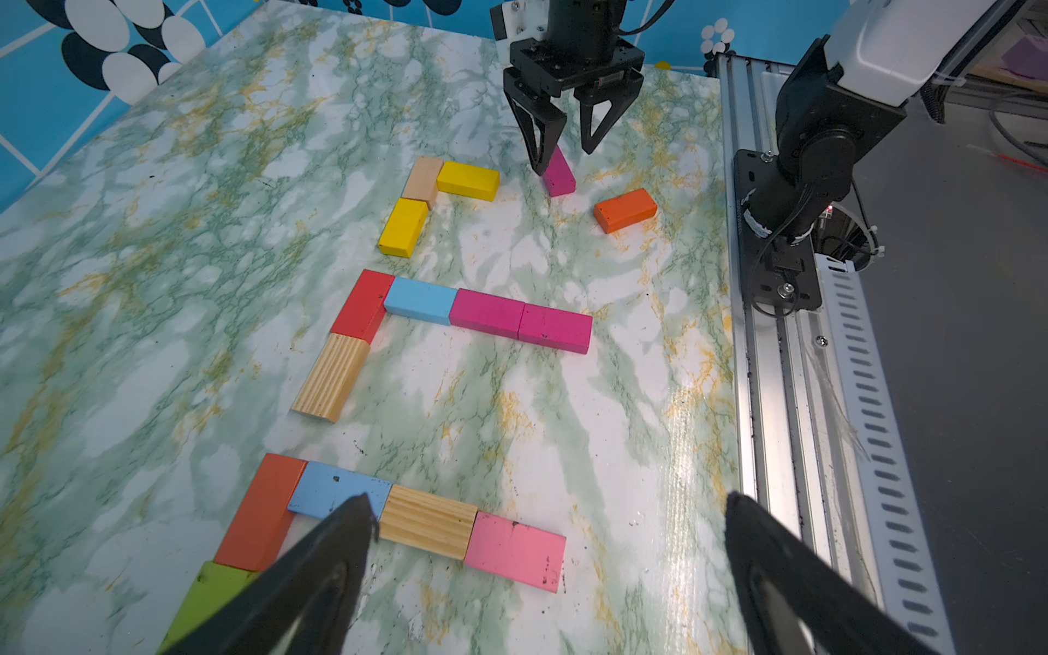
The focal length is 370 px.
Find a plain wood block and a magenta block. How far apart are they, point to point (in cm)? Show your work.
Plain wood block: at (427, 522), depth ≈ 23.8 cm
Magenta block: at (514, 551), depth ≈ 23.3 cm
Offset in the image plane ≈ 5.9 cm
Depth offset = 23.8 - 23.3 = 0.5 cm
Total distance = √(offset in the image plane² + depth offset²) = √(5.9² + 0.5²) = 5.9 cm
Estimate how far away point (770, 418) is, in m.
0.30
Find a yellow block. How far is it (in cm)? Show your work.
Pixel: (467, 180)
Edges: (439, 175), (498, 187)
Span in pixels = √((498 - 439)² + (187 - 175)²) = 60 px
Real span ≈ 6.5 cm
Distance = focal length · real span / span in pixels = 370 · 6.5 / 60 = 40.1 cm
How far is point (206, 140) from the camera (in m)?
0.42
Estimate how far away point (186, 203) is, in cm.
37.2
